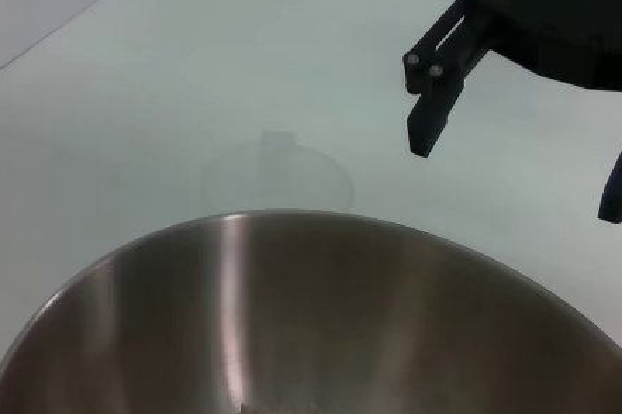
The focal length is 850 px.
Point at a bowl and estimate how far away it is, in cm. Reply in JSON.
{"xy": [332, 292], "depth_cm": 36.5}
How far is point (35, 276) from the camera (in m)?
0.442
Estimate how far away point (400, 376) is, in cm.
36.2
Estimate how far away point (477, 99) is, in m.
0.615
